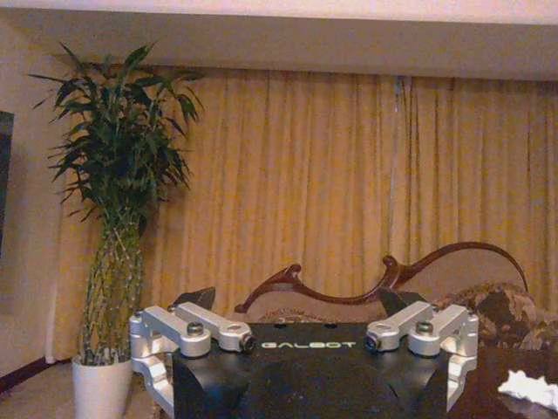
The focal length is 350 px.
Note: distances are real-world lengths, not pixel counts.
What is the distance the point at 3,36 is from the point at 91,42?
1.550 feet

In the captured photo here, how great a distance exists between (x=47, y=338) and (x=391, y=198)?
277.5 centimetres

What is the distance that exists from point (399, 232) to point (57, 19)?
8.612ft

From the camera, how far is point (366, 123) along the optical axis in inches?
103.09

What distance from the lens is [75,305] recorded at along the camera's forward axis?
2.558 meters

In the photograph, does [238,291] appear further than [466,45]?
Yes

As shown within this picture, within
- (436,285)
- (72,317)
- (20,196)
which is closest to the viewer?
(436,285)

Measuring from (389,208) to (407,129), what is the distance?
2.066 feet

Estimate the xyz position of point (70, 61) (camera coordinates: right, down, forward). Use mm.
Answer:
(-1593, -1152, 2552)

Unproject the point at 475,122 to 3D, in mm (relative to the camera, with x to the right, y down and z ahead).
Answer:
(1504, -709, 2627)

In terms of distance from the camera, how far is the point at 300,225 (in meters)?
2.587

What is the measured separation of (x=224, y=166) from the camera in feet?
8.628

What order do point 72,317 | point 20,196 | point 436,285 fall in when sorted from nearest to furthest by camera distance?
point 436,285, point 20,196, point 72,317

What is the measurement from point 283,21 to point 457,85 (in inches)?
61.06

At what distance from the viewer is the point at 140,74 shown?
2.466m

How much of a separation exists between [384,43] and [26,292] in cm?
287.9

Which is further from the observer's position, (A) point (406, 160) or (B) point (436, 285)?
(A) point (406, 160)

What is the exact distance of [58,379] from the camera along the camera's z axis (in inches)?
91.80

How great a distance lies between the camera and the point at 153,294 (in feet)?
8.372

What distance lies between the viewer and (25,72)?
7.236 feet

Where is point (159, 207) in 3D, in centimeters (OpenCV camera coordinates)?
(-88.6, -5.1, 248.1)

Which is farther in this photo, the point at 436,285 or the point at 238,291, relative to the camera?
the point at 238,291

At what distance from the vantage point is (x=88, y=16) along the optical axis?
196.2 centimetres
